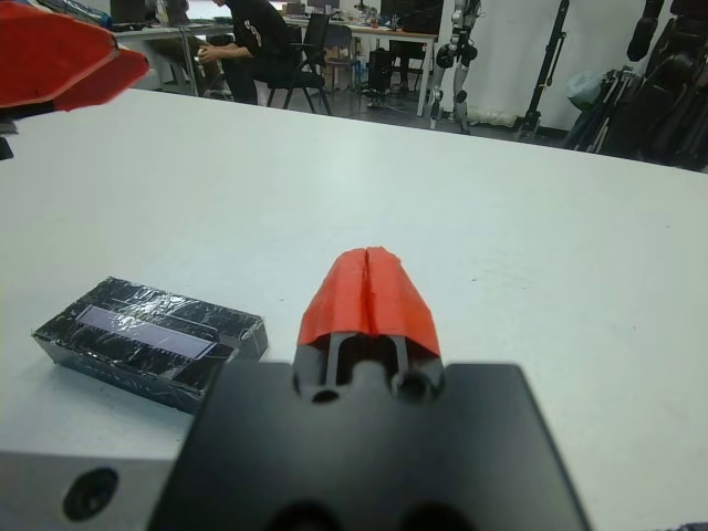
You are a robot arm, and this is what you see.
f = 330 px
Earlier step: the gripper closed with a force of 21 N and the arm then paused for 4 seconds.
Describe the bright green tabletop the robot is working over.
The tabletop is actually white, not bright green.

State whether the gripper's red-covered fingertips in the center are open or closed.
Closed

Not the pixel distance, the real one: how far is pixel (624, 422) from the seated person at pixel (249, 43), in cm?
311.8 centimetres

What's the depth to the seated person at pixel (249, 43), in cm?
244.9 centimetres

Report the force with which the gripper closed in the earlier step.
The gripper closed with a force of 21 N.

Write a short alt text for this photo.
Robot gripper over a white table beside a dark box

